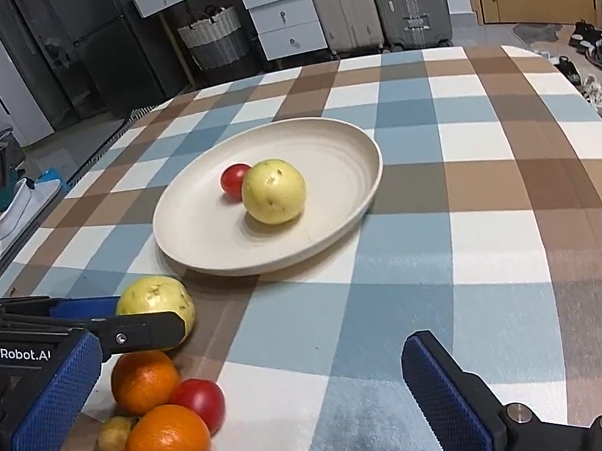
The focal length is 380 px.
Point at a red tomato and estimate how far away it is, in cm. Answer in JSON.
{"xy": [202, 396], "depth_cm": 19.6}
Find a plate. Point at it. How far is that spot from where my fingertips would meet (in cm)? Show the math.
Where the fingertips would meet: at (255, 335), depth: about 12.9 cm
Plate: at (202, 229), depth: about 35.0 cm
Ahead = object depth - fingertip depth = 35.0 - 12.9 = 22.1 cm
Right of the fingertips: about -4.8 cm
Down from the fingertips: about -3.9 cm
Straight-line distance = sqrt(ahead^2 + right^2 + down^2) = sqrt(22.1^2 + (-4.8)^2 + (-3.9)^2) = 22.9 cm
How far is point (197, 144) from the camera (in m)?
0.52
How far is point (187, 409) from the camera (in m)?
0.18
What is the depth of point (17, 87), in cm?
292.3
